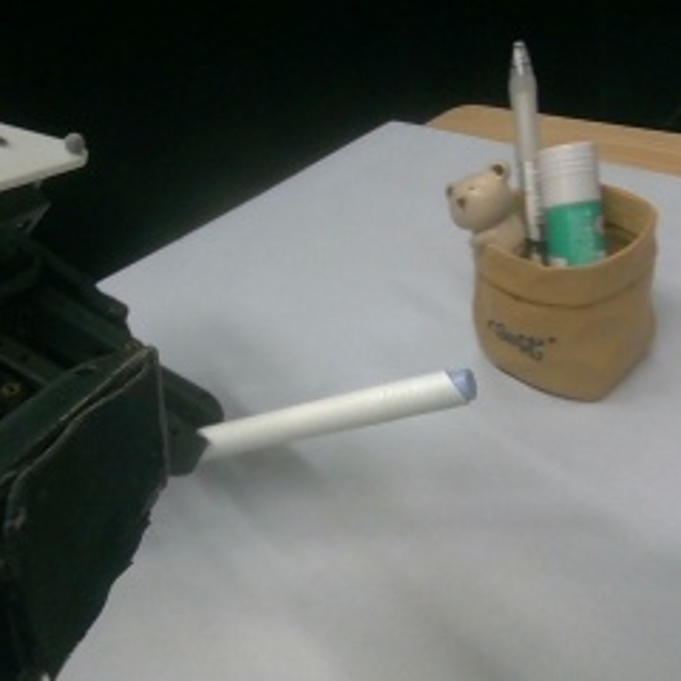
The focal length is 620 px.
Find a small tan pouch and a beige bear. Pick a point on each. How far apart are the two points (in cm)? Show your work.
Small tan pouch: at (563, 319), depth ≈ 25.6 cm
Beige bear: at (483, 200), depth ≈ 25.6 cm
Difference in the image plane ≈ 5.9 cm
Depth difference = 25.6 − 25.6 = 0.0 cm
Distance = √(difference in the image plane² + depth difference²) = √(5.9² + 0.0²) = 5.9 cm
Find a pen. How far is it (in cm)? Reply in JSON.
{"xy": [520, 83], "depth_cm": 27.9}
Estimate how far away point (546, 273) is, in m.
0.24
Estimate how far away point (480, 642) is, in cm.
21.4
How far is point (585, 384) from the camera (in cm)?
27.5
